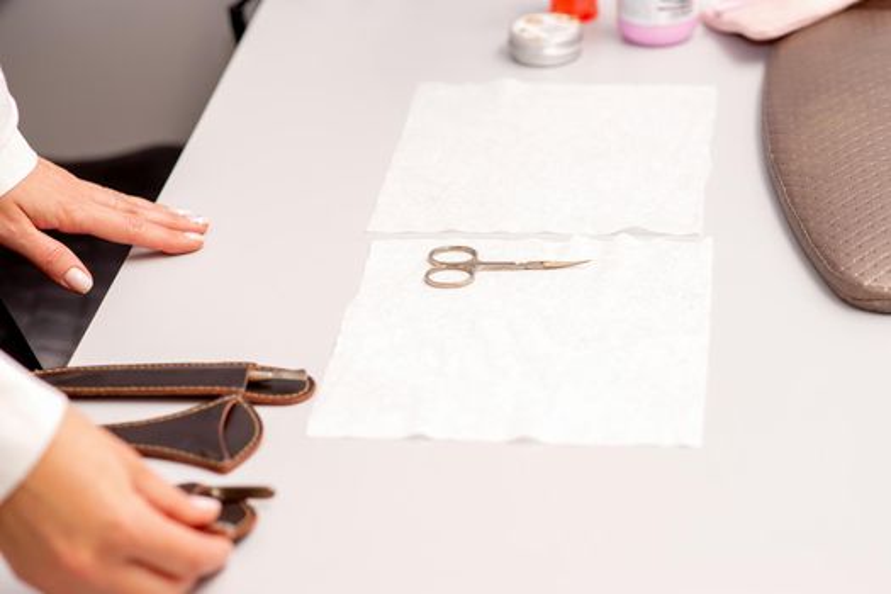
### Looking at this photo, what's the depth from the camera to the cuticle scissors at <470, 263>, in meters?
0.991 meters

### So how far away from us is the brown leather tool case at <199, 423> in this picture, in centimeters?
89.9 centimeters

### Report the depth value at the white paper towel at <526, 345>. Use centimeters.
93.6 centimeters

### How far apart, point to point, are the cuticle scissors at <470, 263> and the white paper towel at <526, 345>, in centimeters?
7.6 centimeters

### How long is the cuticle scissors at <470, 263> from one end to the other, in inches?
3.5 inches

